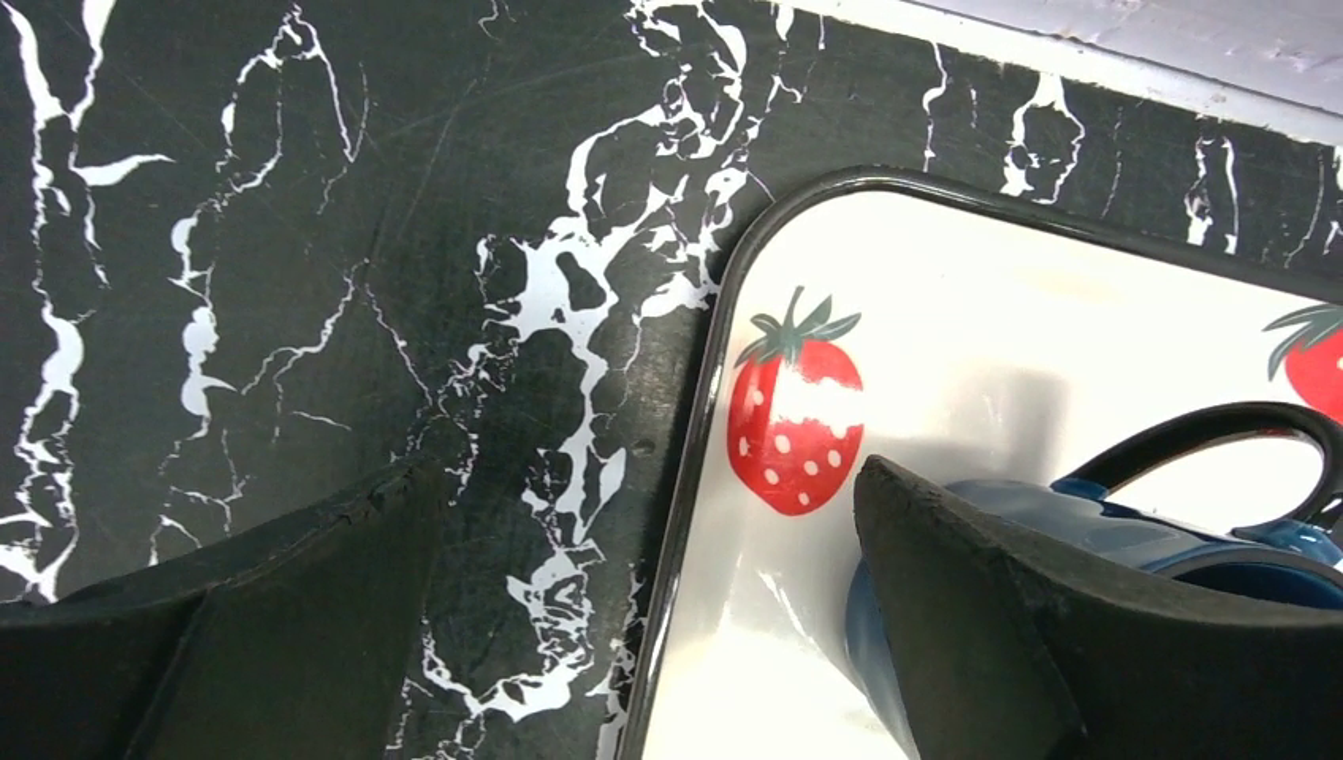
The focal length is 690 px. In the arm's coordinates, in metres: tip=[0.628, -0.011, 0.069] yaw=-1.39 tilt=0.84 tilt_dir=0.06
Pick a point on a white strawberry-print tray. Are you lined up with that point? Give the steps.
White strawberry-print tray: at (954, 333)
Where the gripper would land if it went straight down: (628, 441)
Error right in the picture ≈ 0.094 m
Error up in the picture ≈ 0.032 m
Picture right, in the arm's axes = (cos(yaw), sin(yaw)) = (cos(-1.39), sin(-1.39)) = (0.180, -0.984)
Picture up, in the arm's axes = (-sin(yaw), cos(yaw)) = (0.984, 0.180)
Move = error right × picture right + error up × picture up = 0.094 × (0.180, -0.984) + 0.032 × (0.984, 0.180) = (0.048, -0.087) m
Target = tip + move = (0.628, -0.011) + (0.048, -0.087) = (0.676, -0.098) m
Length of the move = √(0.048² + (-0.087)²) = 0.099 m
Lined up (within 0.02 m)? 0.099 ≥ 0.02, so no
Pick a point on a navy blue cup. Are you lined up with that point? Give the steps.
Navy blue cup: at (1275, 562)
Where the gripper would land if it went straight down: (628, 441)
Error right in the picture ≈ 0.112 m
Error up in the picture ≈ -0.013 m
Picture right, in the arm's axes = (cos(yaw), sin(yaw)) = (cos(-1.39), sin(-1.39)) = (0.180, -0.984)
Picture up, in the arm's axes = (-sin(yaw), cos(yaw)) = (0.984, 0.180)
Move = error right × picture right + error up × picture up = 0.112 × (0.180, -0.984) + (-0.013) × (0.984, 0.180) = (0.007, -0.113) m
Target = tip + move = (0.628, -0.011) + (0.007, -0.113) = (0.635, -0.124) m
Length of the move = √(0.007² + (-0.113)²) = 0.113 m
Lined up (within 0.02 m)? 0.113 ≥ 0.02, so no
